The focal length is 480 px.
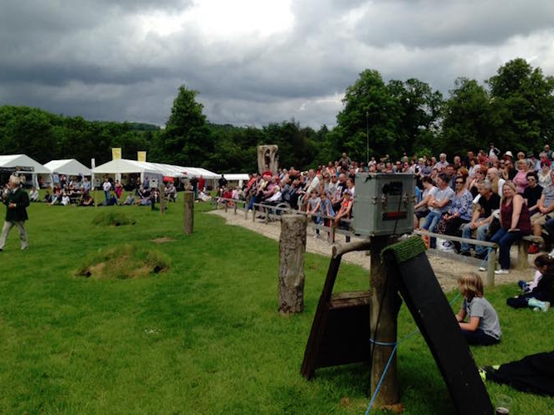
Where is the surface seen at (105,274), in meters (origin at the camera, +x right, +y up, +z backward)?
(-3.28, -1.28, -9.12)

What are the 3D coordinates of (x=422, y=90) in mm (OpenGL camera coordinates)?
(16550, 13391, -54937)

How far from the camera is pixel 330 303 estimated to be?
433cm

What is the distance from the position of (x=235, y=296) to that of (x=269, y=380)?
3013mm

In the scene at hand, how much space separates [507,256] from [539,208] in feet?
7.50

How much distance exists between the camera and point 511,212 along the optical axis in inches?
323

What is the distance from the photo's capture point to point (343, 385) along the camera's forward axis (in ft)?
14.9

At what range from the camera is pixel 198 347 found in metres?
5.63

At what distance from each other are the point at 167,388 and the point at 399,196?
2.84m

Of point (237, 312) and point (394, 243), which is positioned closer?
point (394, 243)

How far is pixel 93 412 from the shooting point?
4.20m

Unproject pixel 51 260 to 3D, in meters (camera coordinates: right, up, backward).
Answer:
(-5.34, -1.25, -11.22)

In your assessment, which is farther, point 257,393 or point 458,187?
point 458,187

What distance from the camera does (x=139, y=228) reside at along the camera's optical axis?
1709 cm

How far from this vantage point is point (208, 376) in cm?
487

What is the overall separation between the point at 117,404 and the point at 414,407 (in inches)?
104

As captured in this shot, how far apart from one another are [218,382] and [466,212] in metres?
7.11

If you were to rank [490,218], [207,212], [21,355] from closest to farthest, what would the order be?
[21,355]
[490,218]
[207,212]

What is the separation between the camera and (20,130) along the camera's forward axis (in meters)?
69.4

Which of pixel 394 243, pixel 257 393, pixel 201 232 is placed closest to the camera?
pixel 394 243

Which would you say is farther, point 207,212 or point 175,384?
point 207,212

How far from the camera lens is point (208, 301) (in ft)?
24.5

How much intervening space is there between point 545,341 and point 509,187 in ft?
11.6
